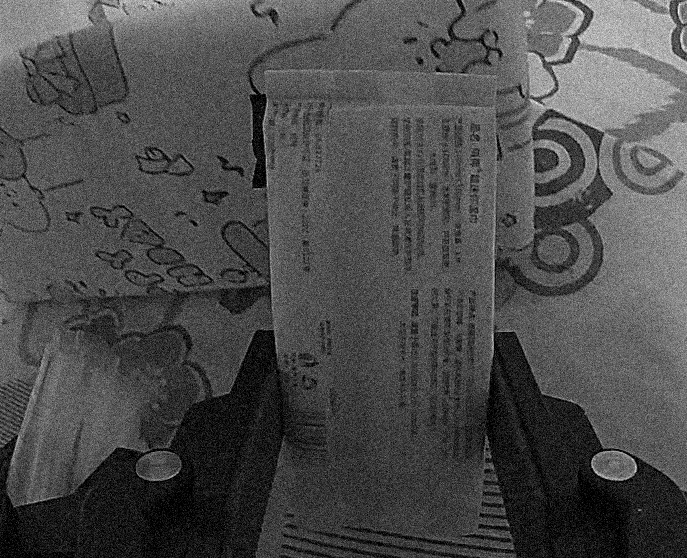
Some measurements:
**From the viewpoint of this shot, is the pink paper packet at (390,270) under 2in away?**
No.

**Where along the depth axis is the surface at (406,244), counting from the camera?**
3.9in.

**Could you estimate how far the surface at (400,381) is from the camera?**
4.2in.

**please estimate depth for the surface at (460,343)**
4.0in.

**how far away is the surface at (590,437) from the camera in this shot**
3.5in.

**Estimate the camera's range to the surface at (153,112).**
5.1in.

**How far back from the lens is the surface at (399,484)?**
4.5in.

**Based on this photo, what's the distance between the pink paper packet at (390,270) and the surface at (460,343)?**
0.7in.

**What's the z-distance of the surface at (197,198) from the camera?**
6.0in.

